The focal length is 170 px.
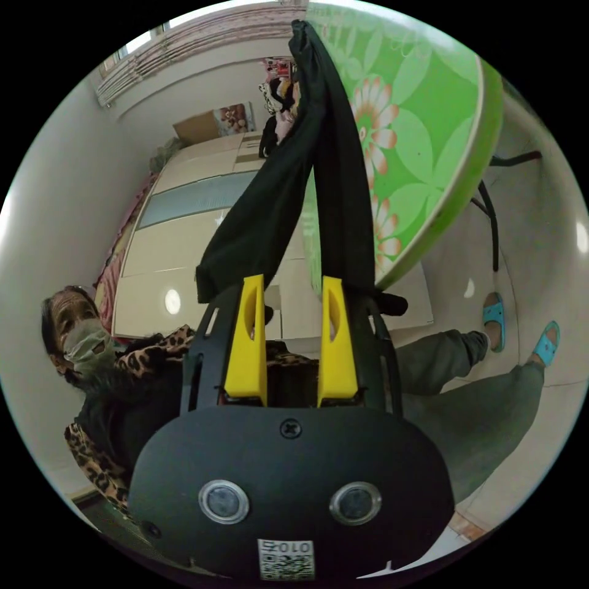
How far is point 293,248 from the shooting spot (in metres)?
1.24

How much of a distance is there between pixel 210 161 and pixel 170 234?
1149 millimetres

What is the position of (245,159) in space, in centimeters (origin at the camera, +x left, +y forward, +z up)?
(55.1, 150.4, 159.4)

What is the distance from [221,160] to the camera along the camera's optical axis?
1521 millimetres

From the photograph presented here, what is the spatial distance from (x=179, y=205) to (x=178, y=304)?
1.04m

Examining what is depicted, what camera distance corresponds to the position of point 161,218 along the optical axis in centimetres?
131.3

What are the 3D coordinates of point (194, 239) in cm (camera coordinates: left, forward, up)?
(81.3, 120.7, 49.9)

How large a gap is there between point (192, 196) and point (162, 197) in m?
0.53

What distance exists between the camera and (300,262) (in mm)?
1220

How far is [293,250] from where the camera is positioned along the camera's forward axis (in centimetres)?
123.5

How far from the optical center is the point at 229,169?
1463 millimetres

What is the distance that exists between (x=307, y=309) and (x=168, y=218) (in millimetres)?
1608

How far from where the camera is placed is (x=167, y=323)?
1.10 meters

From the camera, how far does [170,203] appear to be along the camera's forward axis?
1362 mm

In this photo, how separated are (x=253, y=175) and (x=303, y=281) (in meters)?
1.23

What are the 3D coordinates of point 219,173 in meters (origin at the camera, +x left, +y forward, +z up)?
(0.805, 1.447, 1.369)

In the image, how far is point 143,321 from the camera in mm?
1091

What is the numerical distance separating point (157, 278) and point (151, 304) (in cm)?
22.0
